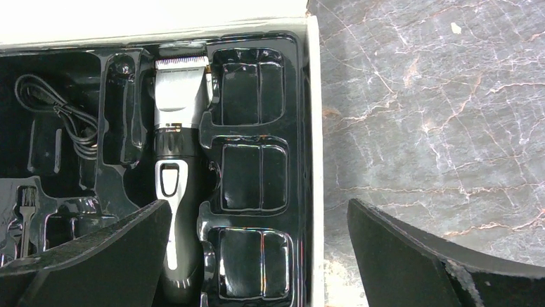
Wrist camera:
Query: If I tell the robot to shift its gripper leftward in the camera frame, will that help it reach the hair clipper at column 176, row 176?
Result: yes
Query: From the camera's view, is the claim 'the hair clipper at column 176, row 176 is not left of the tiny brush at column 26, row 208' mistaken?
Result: no
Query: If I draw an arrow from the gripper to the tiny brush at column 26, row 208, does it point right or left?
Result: left
